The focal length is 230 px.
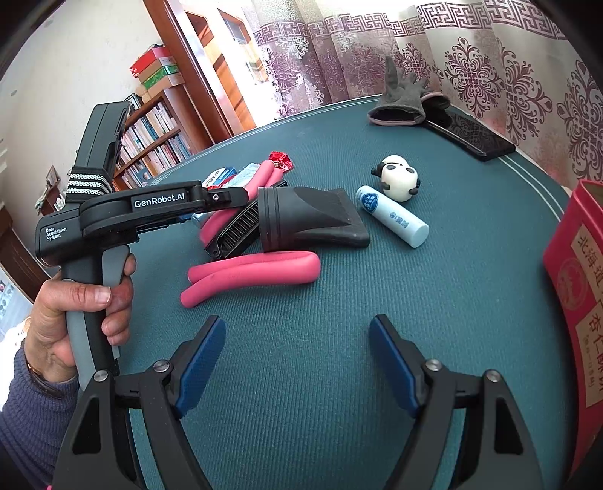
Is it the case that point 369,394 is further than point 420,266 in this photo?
No

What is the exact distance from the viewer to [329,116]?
0.375 metres

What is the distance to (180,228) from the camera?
0.284 meters

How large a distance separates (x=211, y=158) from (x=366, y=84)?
39.8cm

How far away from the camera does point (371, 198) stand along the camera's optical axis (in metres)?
0.164

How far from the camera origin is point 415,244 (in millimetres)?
139

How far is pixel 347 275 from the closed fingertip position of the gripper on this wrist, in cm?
4.4

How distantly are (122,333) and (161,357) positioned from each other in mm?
40

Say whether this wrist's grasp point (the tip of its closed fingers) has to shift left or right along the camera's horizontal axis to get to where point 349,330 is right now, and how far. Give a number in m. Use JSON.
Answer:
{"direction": "right", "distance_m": 0.028}

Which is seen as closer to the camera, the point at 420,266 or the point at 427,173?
the point at 420,266

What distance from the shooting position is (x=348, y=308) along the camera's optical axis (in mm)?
133

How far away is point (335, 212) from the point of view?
0.163 m

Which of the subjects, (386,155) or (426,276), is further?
(386,155)

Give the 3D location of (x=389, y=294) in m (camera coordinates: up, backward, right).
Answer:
(-0.022, -0.129, 0.055)

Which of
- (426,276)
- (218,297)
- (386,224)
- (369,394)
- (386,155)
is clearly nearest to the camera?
(369,394)

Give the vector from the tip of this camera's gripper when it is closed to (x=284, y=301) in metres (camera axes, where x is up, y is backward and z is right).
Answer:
(0.007, -0.024, -0.010)

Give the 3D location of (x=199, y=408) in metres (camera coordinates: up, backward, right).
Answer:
(-0.098, -0.117, -0.063)

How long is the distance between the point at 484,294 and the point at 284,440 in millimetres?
138

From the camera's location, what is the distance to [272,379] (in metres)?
0.119

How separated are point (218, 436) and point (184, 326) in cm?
9.4

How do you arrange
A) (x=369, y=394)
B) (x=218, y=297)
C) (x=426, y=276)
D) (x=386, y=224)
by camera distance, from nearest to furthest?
(x=369, y=394)
(x=426, y=276)
(x=386, y=224)
(x=218, y=297)

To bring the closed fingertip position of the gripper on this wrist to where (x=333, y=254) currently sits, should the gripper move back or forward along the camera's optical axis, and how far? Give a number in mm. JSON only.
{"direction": "forward", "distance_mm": 36}

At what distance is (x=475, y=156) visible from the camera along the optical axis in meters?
0.179

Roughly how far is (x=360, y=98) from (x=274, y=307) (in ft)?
1.620

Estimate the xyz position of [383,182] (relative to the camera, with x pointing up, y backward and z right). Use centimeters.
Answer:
(6.0, -17.0, 6.9)

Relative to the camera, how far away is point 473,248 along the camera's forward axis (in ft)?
0.402

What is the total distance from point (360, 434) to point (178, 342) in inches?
5.80
